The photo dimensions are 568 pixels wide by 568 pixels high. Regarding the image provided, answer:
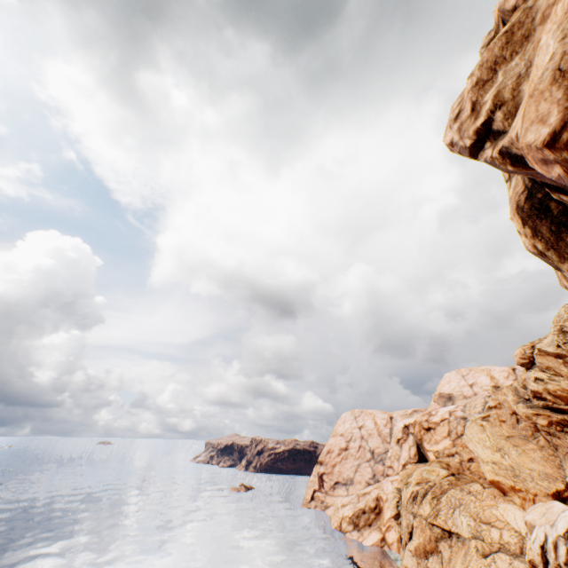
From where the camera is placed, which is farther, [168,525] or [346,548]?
[168,525]

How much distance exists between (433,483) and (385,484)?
2053cm

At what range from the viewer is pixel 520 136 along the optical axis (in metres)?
4.55

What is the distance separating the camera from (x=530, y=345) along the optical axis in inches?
1460

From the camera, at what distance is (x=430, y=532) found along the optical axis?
1752 inches

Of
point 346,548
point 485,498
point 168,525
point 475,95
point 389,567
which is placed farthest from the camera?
point 168,525

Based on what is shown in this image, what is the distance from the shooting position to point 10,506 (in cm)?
7525

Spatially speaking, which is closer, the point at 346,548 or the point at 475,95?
the point at 475,95

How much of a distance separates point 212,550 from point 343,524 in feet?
98.6

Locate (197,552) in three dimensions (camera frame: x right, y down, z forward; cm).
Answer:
(-1584, 4916, 5200)

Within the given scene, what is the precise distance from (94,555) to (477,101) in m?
77.2

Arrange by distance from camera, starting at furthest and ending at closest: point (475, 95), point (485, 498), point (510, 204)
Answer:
1. point (485, 498)
2. point (510, 204)
3. point (475, 95)

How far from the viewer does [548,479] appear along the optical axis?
36.3 metres

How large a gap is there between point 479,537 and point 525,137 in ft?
186

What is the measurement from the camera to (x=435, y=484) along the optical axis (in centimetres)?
5066

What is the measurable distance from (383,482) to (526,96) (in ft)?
275

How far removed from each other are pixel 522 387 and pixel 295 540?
176 feet

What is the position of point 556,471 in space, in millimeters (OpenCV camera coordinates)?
(34354, 23629, 35750)

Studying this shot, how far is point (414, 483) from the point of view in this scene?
5222cm

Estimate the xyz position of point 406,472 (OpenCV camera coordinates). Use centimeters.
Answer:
(2534, 3916, 5897)

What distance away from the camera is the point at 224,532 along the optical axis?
2430 inches

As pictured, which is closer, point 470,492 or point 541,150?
point 541,150

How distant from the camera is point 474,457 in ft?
176
